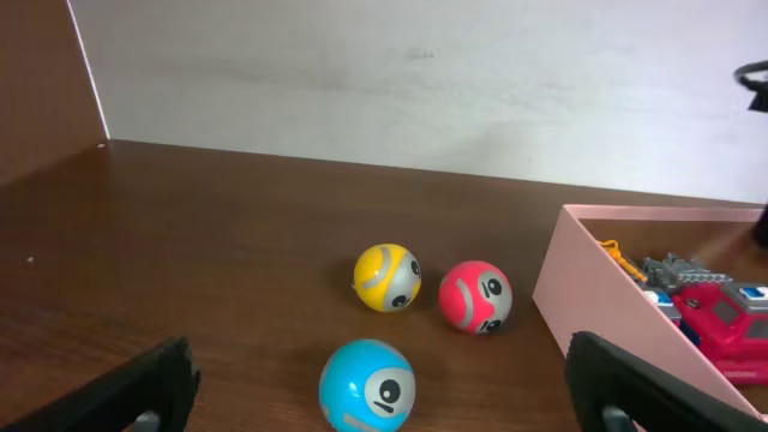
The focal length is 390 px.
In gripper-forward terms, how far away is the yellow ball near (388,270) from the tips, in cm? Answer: 19.7 centimetres
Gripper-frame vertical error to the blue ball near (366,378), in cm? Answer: 10.7 centimetres down
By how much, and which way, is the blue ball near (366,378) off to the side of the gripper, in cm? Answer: 1.0 centimetres to the left
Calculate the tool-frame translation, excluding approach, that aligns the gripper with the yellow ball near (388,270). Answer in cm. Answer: 0.2 centimetres to the right and 10.7 centimetres down
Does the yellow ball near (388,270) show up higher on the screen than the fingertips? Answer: yes
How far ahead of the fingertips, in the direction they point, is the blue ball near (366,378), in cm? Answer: 8.7 centimetres
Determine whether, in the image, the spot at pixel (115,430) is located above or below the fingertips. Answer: below
